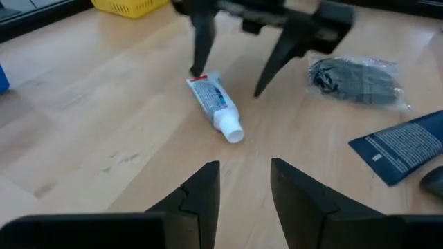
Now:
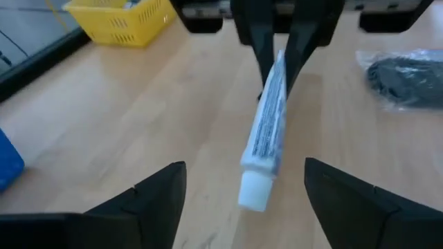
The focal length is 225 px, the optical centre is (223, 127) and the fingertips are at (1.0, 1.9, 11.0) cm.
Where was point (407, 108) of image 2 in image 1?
[330, 97]
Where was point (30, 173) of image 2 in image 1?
[10, 94]
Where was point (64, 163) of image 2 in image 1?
[41, 91]
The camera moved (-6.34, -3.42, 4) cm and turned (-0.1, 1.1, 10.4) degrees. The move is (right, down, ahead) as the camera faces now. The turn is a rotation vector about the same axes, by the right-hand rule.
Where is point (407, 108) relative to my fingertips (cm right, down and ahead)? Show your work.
In image 1: (330, 97)
Lens distortion: small
Without the rotation = (330, 97) rotated by (0.1, -1.1, -10.4) degrees = (318, 79)
Disparity in x = 318 - 407 = -89 px
Pixels from centre = 318 - 223 = 95 px
Depth = (focal length × move right - pixels from centre × move ahead) / disparity = (225 × (-6.34) - 95 × 4) / (-89) = (-1426.5 - 380) / (-89) = -1806.5 / (-89) = 20.3 cm
Right of the camera ≈ 16.8 cm
Down from the camera ≈ -1.7 cm
From the fingertips = (right, down, depth) - fingertips = (16.8, -1.7, 20.3) - (1.0, 1.9, 11.0) = (15.8, -3.6, 9.3) cm
If I closed now, would that point be between the fingertips? no
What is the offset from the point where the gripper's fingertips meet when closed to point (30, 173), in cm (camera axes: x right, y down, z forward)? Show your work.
In image 1: (10, 94)
Lens distortion: small
Without the rotation = (10, 94) rotated by (0.1, -1.1, -10.4) degrees = (-1, 133)
Disparity in y = 133 - 173 = -40 px
Pixels from centre = 133 - 127 = 6 px
Depth = (focal length × move down - pixels from centre × move ahead) / disparity = (225 × (-3.42) - 6 × 4) / (-40) = (-769.5 - 24) / (-40) = -793.5 / (-40) = 19.8 cm
Right of the camera ≈ -17.2 cm
Down from the camera ≈ 4.2 cm
From the fingertips = (right, down, depth) - fingertips = (-17.2, 4.2, 19.8) - (1.0, 1.9, 11.0) = (-18.2, 2.3, 8.8) cm
If I closed now, would that point be between the fingertips? no
